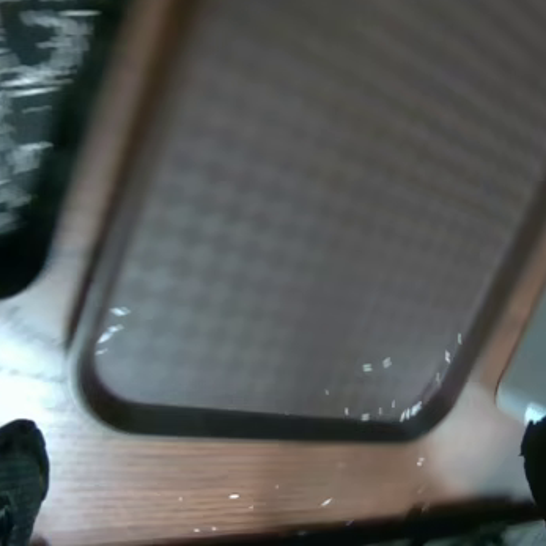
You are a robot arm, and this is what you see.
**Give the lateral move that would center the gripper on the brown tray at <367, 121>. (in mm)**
right 48 millimeters

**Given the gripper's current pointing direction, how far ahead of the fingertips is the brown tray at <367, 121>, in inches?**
8.8 inches

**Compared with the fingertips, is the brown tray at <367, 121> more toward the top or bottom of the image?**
top

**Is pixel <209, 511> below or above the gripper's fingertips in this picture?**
below

